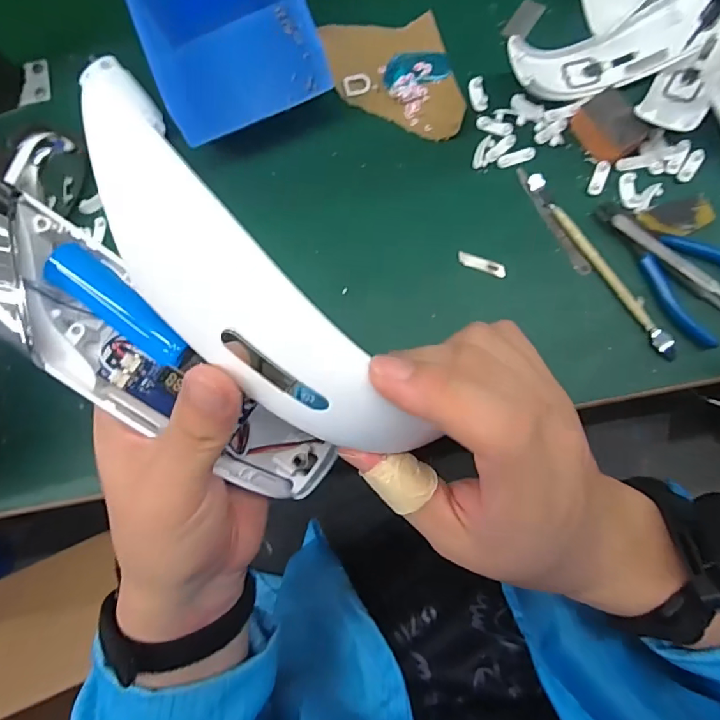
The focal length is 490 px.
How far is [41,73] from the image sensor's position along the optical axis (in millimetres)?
417

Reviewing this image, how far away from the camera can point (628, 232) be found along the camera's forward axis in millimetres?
350

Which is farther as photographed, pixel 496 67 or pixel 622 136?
pixel 496 67

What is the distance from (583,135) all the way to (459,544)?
323mm

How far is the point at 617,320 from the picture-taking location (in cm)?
34.9

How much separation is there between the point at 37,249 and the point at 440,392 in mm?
163

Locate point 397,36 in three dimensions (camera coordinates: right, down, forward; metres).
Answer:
(0.030, -0.259, 0.389)

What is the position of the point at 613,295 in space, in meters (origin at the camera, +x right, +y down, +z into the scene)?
(0.183, -0.046, 0.350)

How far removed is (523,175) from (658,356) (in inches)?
6.46

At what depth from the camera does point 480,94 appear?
379 mm

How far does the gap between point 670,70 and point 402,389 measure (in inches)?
15.10

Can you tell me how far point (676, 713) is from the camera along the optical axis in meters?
0.218

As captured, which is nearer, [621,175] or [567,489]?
[567,489]

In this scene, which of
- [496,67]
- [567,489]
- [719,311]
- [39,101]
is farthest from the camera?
[39,101]

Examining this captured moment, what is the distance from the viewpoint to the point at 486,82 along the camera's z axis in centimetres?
37.9

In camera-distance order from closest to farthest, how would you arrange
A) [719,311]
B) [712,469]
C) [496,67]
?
[719,311], [496,67], [712,469]

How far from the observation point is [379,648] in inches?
11.41

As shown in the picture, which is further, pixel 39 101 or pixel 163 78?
pixel 39 101

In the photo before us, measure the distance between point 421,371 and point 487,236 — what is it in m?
0.253

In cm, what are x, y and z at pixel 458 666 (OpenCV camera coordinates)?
(5.8, 17.9, 28.4)

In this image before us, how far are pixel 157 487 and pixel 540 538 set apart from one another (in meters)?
0.137

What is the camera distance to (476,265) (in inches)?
14.42

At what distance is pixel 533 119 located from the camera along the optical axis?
371mm
